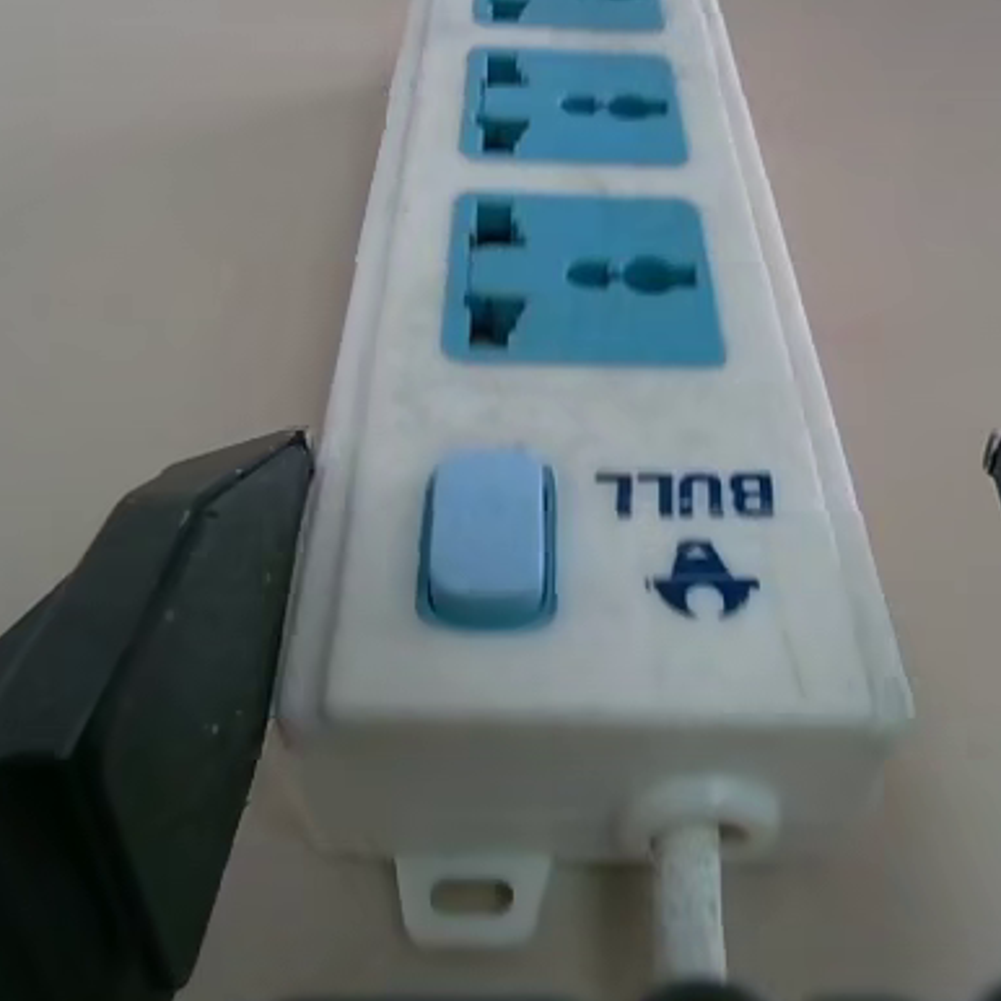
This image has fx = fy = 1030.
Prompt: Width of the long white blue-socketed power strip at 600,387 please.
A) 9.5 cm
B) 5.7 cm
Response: B

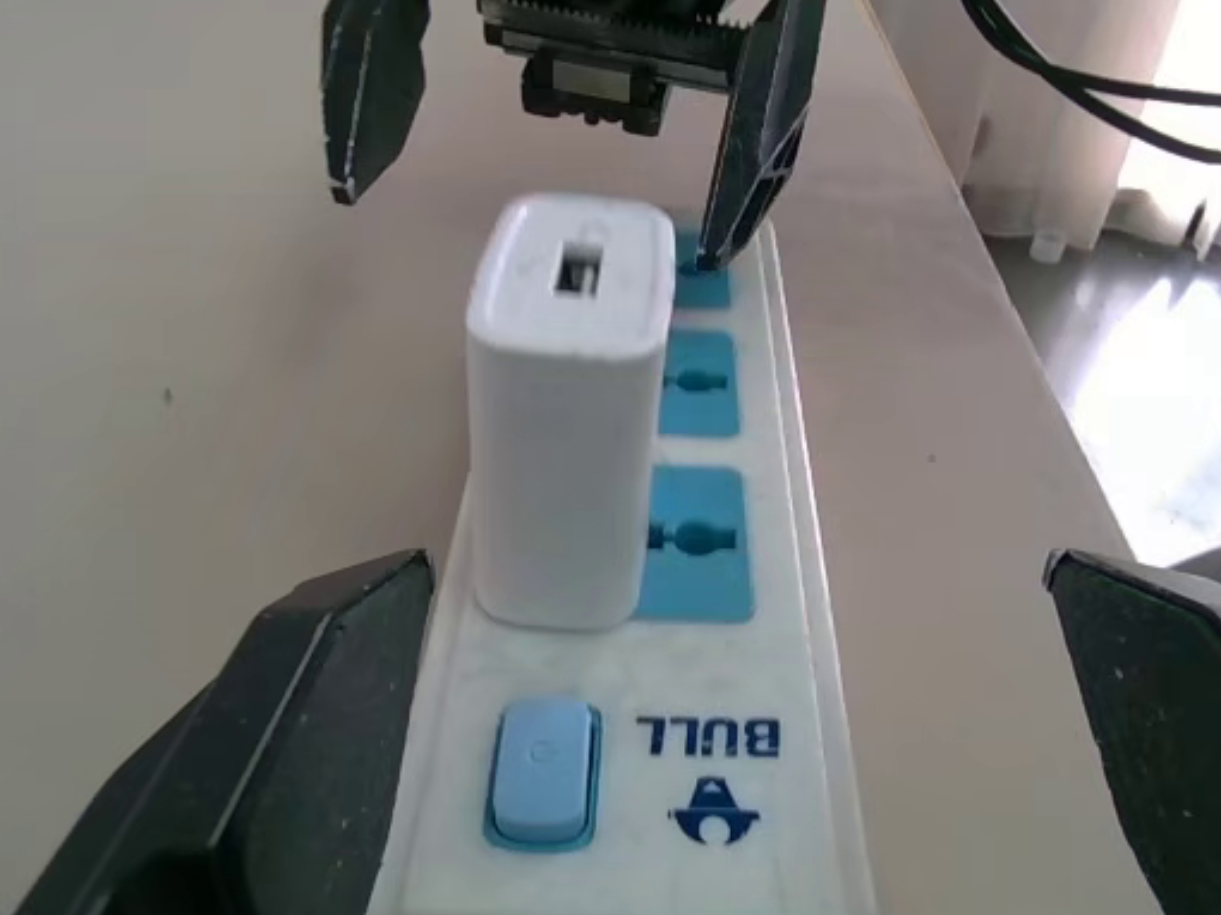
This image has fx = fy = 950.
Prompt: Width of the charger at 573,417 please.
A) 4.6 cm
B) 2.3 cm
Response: B

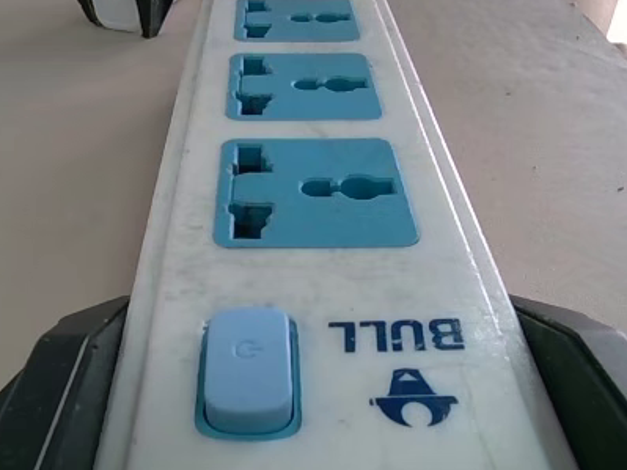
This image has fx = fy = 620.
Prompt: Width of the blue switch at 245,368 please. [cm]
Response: 1.2 cm

